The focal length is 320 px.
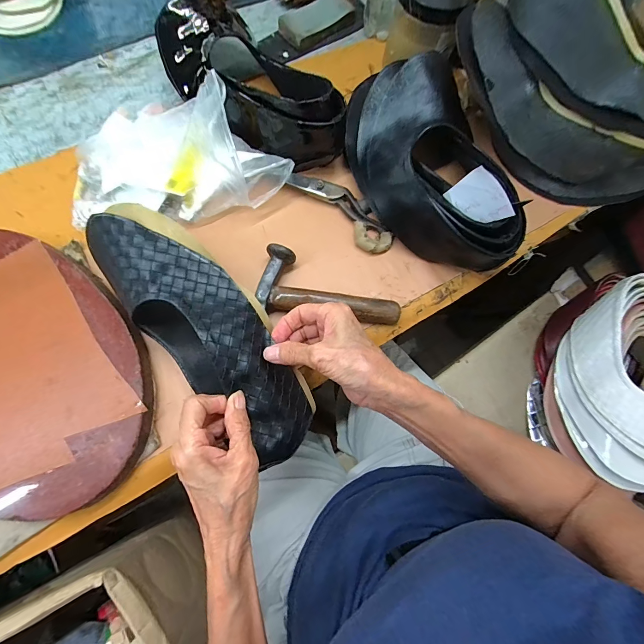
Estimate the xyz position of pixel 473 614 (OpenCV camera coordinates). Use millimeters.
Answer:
(82, 159, 175)

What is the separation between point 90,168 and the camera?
14.46 inches

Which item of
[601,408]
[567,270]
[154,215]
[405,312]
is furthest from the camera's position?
[567,270]

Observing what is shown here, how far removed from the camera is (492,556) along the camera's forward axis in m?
0.193

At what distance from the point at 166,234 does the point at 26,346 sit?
0.177 metres

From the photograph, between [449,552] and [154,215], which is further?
[154,215]

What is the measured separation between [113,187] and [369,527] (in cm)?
44.8

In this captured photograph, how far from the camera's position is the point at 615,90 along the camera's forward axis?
0.318 m

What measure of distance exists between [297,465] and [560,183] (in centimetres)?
50.6

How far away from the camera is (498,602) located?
0.172m

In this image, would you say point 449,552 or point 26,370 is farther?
point 26,370

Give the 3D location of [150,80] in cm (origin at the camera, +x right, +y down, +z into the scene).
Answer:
(-23.1, -32.4, 43.1)

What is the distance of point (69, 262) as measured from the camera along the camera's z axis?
330 mm

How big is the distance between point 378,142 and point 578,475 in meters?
0.367

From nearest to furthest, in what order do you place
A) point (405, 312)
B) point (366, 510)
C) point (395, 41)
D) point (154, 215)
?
1. point (154, 215)
2. point (366, 510)
3. point (405, 312)
4. point (395, 41)

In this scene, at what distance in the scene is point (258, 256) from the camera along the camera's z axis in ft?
1.228

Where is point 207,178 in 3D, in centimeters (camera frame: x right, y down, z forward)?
(-13.2, -16.6, 37.2)

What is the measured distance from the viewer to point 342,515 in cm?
33.5

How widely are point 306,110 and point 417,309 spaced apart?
0.805 feet

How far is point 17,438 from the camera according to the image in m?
0.284

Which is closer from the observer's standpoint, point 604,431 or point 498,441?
point 498,441

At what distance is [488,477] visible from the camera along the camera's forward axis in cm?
26.2

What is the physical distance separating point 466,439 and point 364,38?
55.8cm
